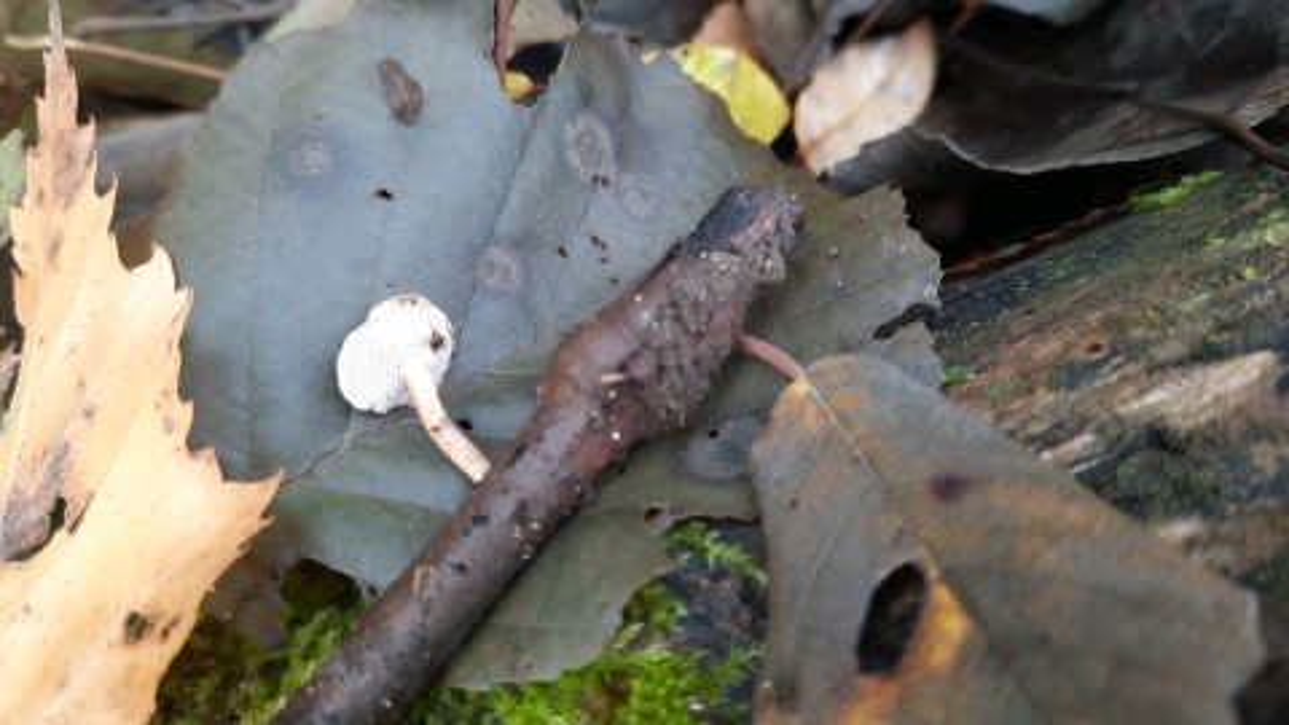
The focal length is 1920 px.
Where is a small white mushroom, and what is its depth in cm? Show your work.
Location: (406, 371)
Edges: (369, 312), (476, 481)
Apparent size = sqrt((476 - 369)^2 + (481 - 312)^2) = 200 px
True size ≈ 1.5 cm
Distance from the camera = focal length * true size / apparent size = 1920 * 1.5 / 200 = 14.4 cm
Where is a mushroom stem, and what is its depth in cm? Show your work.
Location: (441, 420)
Edges: (406, 363), (479, 479)
Apparent size = sqrt((479 - 406)^2 + (479 - 363)^2) = 137 px
True size ≈ 1.0 cm
Distance from the camera = focal length * true size / apparent size = 1920 * 1.0 / 137 = 14.0 cm
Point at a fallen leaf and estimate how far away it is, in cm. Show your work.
Location: (866, 95)
Edges: (801, 151), (933, 36)
Apparent size = sqrt((933 - 801)^2 + (151 - 36)^2) = 175 px
True size ≈ 1.9 cm
Distance from the camera = focal length * true size / apparent size = 1920 * 1.9 / 175 = 20.8 cm
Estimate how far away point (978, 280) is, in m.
0.161
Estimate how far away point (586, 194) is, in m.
0.156
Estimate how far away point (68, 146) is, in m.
0.145
